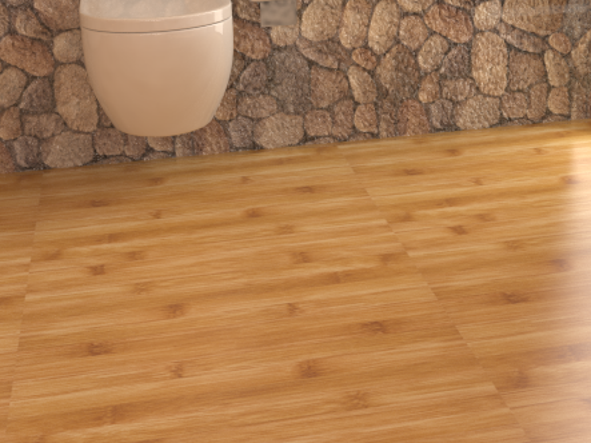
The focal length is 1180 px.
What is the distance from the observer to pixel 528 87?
11.4 ft

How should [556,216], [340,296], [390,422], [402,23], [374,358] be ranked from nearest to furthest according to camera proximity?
[390,422], [374,358], [340,296], [556,216], [402,23]

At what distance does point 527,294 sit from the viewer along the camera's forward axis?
243cm

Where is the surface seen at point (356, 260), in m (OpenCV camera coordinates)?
(0.14, 0.09, 2.64)

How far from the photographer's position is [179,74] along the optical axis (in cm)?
282

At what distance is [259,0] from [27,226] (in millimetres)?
831

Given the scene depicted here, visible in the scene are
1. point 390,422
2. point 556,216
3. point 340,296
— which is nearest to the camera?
point 390,422

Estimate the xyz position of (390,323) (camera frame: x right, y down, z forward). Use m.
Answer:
(0.19, 0.20, 2.34)

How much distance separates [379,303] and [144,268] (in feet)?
1.84

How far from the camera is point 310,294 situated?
98.1 inches

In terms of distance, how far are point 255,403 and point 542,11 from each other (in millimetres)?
1794

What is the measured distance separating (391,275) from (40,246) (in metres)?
0.85

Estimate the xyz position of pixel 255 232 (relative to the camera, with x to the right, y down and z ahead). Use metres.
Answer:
(-0.09, 0.03, 2.83)

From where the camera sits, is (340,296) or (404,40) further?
(404,40)

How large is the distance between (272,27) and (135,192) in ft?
1.98

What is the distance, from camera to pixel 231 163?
334 centimetres

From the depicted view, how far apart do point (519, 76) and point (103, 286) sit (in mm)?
1495

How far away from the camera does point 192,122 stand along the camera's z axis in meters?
2.99

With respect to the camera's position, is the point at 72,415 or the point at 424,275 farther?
the point at 424,275

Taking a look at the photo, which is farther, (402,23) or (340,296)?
(402,23)

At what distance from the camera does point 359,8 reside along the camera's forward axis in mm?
3312

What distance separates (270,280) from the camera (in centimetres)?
257

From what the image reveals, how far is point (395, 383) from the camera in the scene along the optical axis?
212 centimetres
